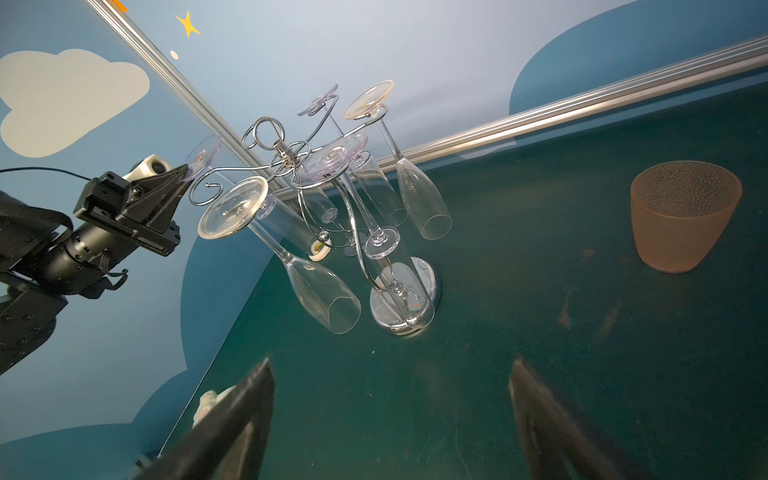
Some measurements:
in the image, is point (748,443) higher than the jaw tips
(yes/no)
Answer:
No.
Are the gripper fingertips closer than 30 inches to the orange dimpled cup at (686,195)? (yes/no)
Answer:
Yes.
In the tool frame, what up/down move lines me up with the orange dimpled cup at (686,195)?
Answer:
Down by 1.0 inches.
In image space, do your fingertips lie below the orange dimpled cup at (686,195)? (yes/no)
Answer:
Yes.
